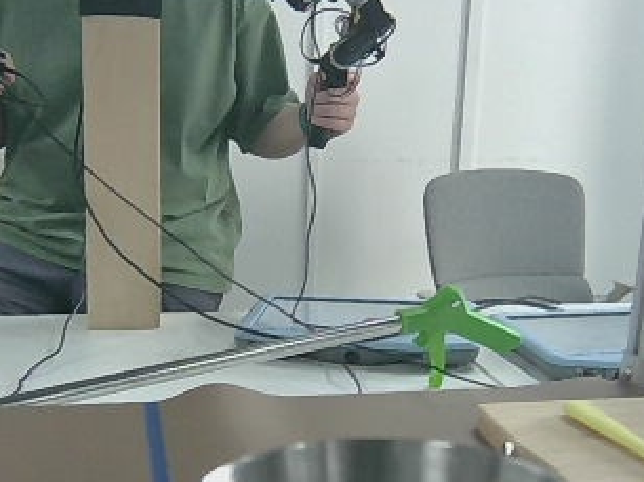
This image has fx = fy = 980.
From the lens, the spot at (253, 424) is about 0.65 m away.
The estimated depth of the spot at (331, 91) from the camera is 1.46 m.
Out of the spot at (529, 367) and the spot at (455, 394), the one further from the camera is the spot at (529, 367).
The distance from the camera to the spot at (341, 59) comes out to 1.33 m.
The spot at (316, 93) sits 1.47 m from the camera.
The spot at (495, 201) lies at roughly 2.25 m from the camera.
